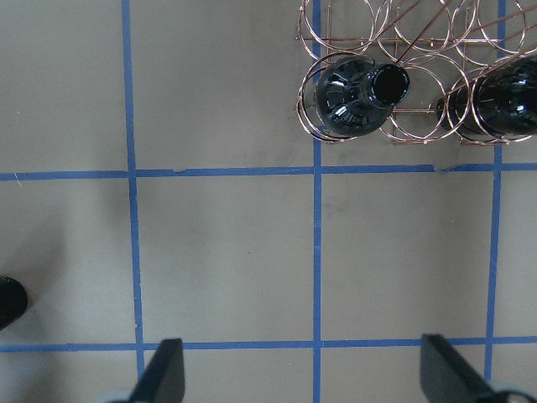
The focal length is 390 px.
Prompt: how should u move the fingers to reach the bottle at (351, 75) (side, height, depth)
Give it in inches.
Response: 2.2 inches to the right, 5.7 inches up and 7.4 inches forward

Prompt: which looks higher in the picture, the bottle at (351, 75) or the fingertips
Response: the bottle at (351, 75)

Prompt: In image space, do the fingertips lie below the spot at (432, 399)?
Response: no

